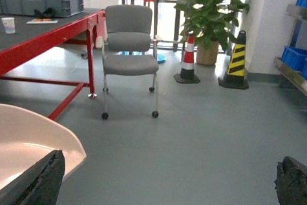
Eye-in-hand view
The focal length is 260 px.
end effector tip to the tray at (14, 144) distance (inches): 12
